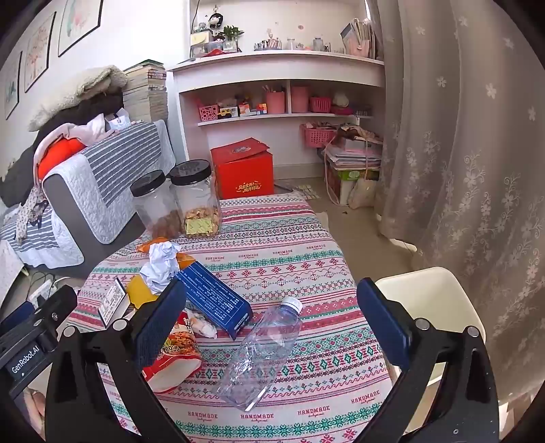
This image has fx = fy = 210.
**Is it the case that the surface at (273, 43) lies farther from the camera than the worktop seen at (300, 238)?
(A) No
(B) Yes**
(B)

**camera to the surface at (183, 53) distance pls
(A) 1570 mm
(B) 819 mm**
(B)

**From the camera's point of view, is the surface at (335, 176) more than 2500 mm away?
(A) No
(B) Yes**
(A)

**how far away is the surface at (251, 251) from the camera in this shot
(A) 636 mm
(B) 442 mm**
(B)

